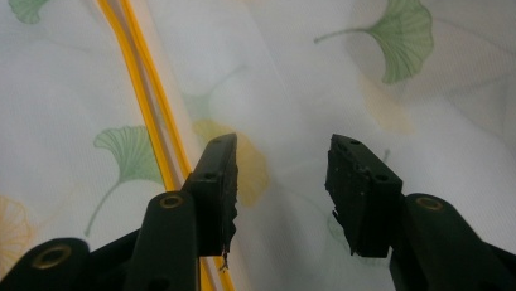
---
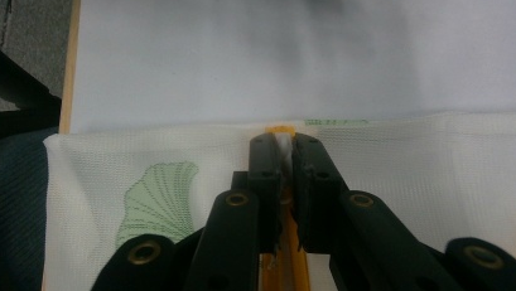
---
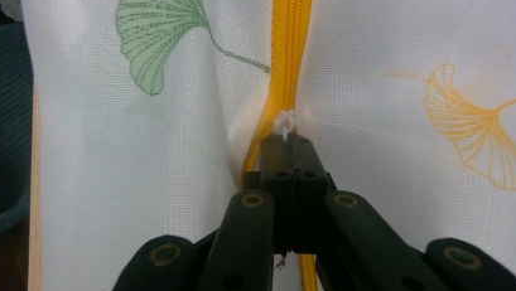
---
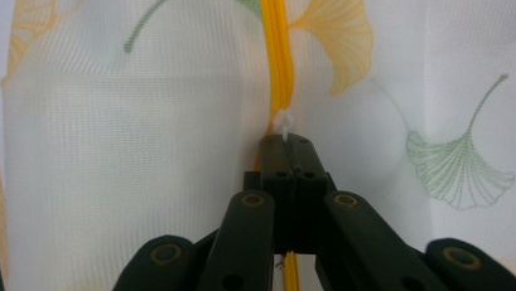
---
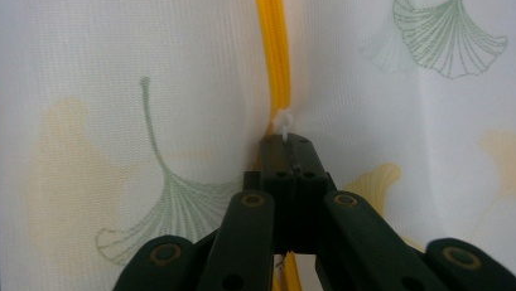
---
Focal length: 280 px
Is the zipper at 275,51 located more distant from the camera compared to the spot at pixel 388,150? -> no
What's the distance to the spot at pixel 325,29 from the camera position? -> 4.7 inches
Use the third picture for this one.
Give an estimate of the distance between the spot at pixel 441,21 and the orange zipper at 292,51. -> 3.5 inches
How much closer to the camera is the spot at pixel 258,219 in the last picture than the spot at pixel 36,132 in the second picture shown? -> 6.0 inches
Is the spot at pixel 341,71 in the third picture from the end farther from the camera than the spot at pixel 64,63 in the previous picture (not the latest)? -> yes
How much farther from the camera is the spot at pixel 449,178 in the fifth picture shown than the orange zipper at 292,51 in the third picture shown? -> 1.2 inches
